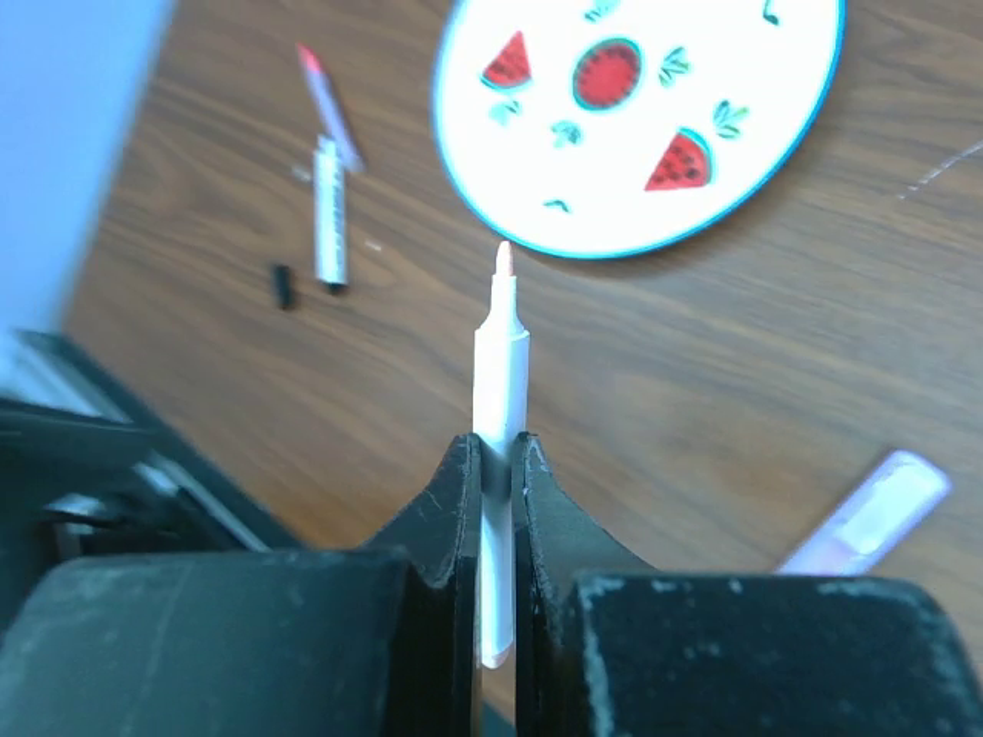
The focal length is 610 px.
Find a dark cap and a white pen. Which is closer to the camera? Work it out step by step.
Dark cap: pixel (283, 284), depth ≈ 41.1 cm
White pen: pixel (499, 361), depth ≈ 13.6 cm
Comparison: 13.6 < 41.1
Closer: white pen
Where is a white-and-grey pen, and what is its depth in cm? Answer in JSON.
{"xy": [327, 212], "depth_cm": 39.3}
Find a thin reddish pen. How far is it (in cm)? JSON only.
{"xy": [326, 89], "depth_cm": 40.3}
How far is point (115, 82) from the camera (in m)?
0.516
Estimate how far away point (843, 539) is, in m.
0.245
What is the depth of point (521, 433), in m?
0.141
